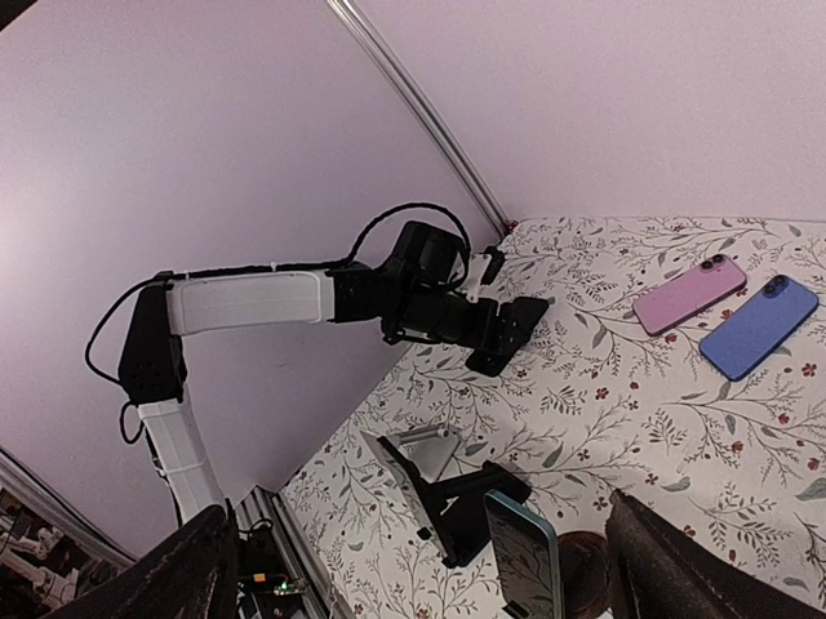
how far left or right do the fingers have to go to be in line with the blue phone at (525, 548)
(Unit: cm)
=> right: 7.8 cm
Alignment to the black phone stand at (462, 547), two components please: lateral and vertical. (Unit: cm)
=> right: 5.0 cm; down: 31.9 cm
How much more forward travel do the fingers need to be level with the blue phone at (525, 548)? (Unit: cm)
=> 11.2 cm
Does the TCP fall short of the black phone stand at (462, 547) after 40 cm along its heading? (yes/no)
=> no
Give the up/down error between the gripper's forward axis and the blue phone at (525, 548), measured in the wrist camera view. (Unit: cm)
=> down: 18.5 cm
